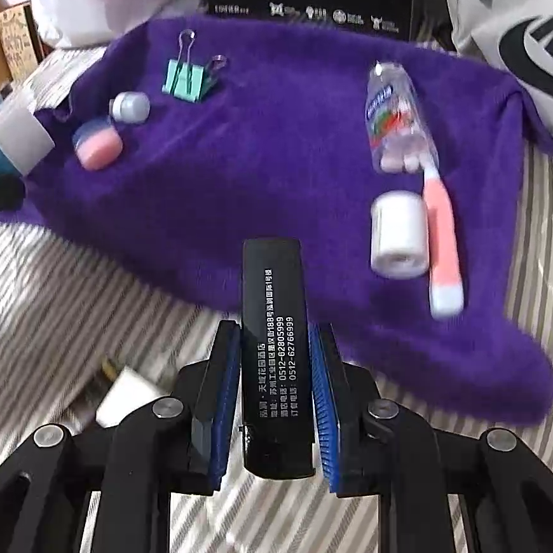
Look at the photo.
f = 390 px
Question: Suppose the white roll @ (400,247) gets bumped leftward in the photo. Does that move it toward the centre?
Answer: yes

Question: Panning which way, right or left, would be sensible if you want the white roll centred in the shot?
Answer: right

